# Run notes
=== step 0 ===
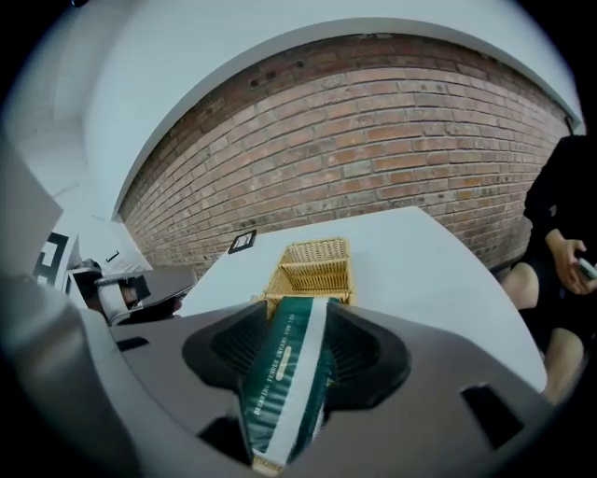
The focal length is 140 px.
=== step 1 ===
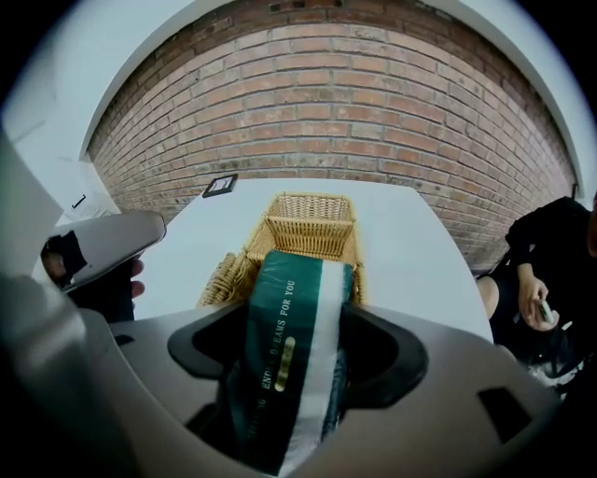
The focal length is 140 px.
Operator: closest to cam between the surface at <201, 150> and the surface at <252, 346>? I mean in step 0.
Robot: the surface at <252, 346>
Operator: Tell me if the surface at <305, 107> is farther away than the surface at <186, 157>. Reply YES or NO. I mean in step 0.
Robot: NO
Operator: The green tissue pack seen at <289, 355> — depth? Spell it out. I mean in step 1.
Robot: eight centimetres
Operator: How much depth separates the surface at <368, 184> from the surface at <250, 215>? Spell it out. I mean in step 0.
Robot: eighteen centimetres
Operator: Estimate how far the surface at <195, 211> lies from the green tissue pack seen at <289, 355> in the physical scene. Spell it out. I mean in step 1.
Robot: forty-seven centimetres
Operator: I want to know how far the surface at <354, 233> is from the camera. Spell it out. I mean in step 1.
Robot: sixteen centimetres
